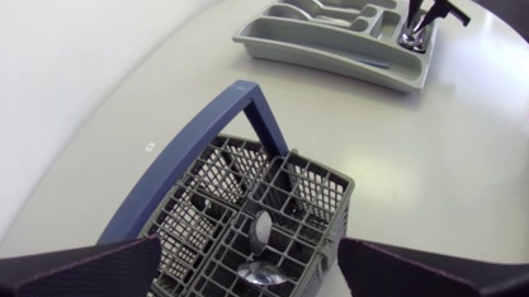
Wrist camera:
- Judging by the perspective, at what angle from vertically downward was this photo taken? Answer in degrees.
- 40 degrees
